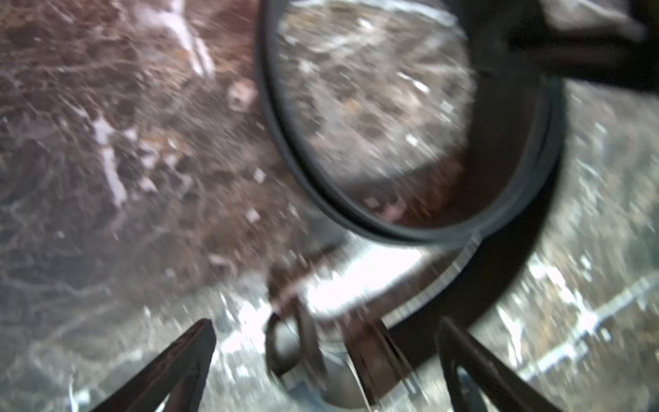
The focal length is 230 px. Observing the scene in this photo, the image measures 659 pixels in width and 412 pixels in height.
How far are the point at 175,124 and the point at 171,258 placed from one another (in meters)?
0.064

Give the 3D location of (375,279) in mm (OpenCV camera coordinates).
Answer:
(32, 46, 145)

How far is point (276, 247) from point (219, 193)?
0.133 feet

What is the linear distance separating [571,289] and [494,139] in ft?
0.458

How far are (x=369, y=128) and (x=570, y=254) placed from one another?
0.597 feet

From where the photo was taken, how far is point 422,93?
0.138m

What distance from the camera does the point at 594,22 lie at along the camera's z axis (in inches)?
6.09

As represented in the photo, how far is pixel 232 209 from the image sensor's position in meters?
0.125

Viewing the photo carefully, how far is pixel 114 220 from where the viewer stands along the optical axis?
0.115 metres

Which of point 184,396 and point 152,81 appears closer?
point 184,396

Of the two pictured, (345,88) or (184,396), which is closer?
(184,396)

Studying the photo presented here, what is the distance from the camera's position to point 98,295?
0.117m

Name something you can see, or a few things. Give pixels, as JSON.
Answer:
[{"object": "buckle", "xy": [302, 342]}]

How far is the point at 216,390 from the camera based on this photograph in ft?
0.439

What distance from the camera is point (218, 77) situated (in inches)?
4.58

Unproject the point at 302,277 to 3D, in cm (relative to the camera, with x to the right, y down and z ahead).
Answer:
(-1.3, 4.3, 13.6)

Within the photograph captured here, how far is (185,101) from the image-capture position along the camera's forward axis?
115mm

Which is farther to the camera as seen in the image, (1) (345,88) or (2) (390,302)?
(2) (390,302)
